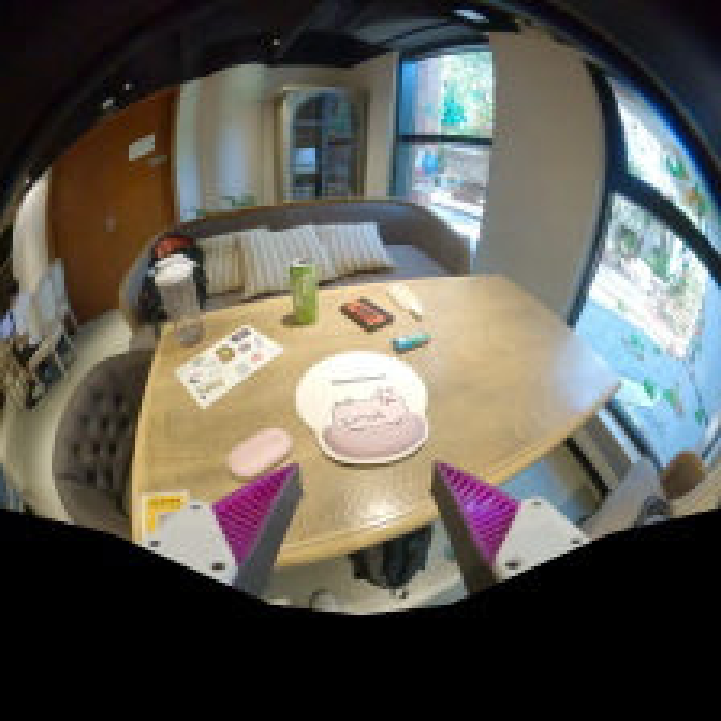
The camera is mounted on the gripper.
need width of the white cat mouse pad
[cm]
21.5 centimeters
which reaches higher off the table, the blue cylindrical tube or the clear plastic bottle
the clear plastic bottle
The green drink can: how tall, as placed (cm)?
15.1 centimeters
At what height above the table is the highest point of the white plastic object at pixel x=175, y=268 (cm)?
21.6 centimeters
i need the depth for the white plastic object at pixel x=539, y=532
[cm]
6.9 centimeters
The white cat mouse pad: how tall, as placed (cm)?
1.7 centimeters
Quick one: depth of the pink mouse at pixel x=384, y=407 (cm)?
47.3 centimeters
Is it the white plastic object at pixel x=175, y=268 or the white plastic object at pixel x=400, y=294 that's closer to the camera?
the white plastic object at pixel x=175, y=268
